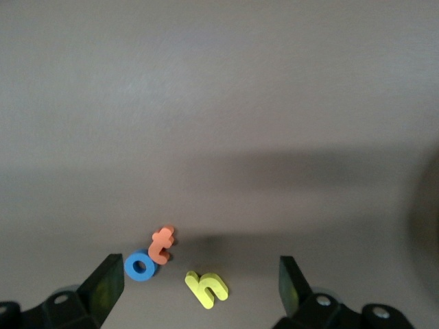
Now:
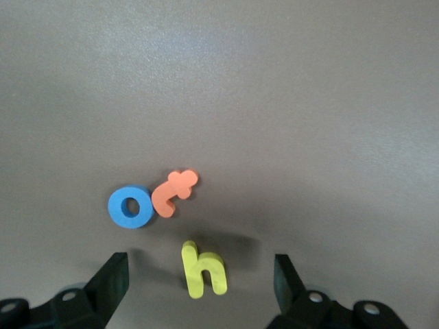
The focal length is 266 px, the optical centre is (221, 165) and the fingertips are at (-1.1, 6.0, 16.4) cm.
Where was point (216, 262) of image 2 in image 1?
[212, 279]
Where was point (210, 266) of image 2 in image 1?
[209, 284]
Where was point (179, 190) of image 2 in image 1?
[163, 244]
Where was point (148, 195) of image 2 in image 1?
[146, 255]
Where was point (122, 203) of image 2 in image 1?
[133, 266]
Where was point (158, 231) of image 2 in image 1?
[165, 273]
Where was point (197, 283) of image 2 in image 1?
[206, 298]
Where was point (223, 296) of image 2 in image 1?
[228, 299]
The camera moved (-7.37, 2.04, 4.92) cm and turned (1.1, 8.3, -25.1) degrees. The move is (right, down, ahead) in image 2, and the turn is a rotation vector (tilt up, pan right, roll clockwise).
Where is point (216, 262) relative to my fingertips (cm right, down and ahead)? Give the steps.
Match in image 1: (212, 279)
Lens distortion: small
With the camera's turn undone = (212, 279) rotated by (-1.1, -8.3, 25.1) degrees = (123, 265)
Shift in x = 123 − 216 = -93 px
Pixels from centre = 123 − 221 = -98 px
Depth = (focal length × move right − pixels from centre × move ahead) ÷ shift = (266 × (-7.37) − (-98) × 4.92) ÷ (-93) = (-1960.42 − (-482.16)) ÷ (-93) = -1478.26 ÷ (-93) = 15.9 cm
Right of the camera = (x − centre x) × depth ÷ focal length = (216 − 221) × 15.9 ÷ 266 = -0.3 cm
Down from the camera = (y − centre y) × depth ÷ focal length = (262 − 165) × 15.9 ÷ 266 = 5.8 cm
Offset = (right, down, depth) − fingertips = (-0.3, 5.8, 15.9) − (-1.1, 6.0, 16.4) = (0.8, -0.2, -0.5) cm
Between the fingers? yes
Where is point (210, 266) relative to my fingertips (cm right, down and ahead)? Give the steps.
Match in image 1: (209, 284)
Lens distortion: small
With the camera's turn undone = (209, 284) rotated by (-1.1, -8.3, 25.1) degrees = (118, 268)
Shift in x = 118 − 210 = -92 px
Pixels from centre = 118 − 221 = -103 px
Depth = (focal length × move right − pixels from centre × move ahead) ÷ shift = (266 × (-7.37) − (-103) × 4.92) ÷ (-92) = (-1960.42 − (-506.76)) ÷ (-92) = -1453.66 ÷ (-92) = 15.8 cm
Right of the camera = (x − centre x) × depth ÷ focal length = (210 − 221) × 15.8 ÷ 266 = -0.7 cm
Down from the camera = (y − centre y) × depth ÷ focal length = (266 − 165) × 15.8 ÷ 266 = 6.0 cm
Offset = (right, down, depth) − fingertips = (-0.7, 6.0, 15.8) − (-1.1, 6.0, 16.4) = (0.4, 0.0, -0.6) cm
Between the fingers? yes
